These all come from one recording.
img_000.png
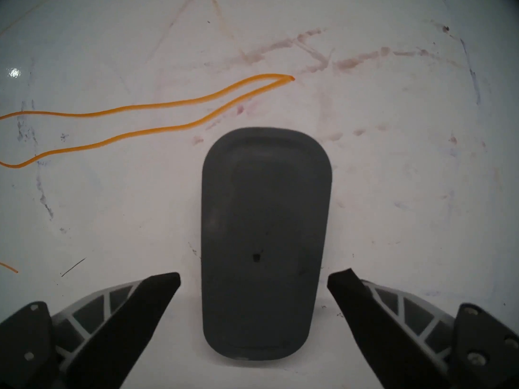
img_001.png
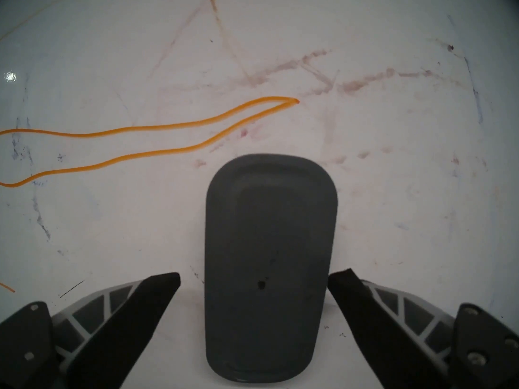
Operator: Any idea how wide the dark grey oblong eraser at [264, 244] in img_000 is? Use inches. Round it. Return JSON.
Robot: {"result_in": 2}
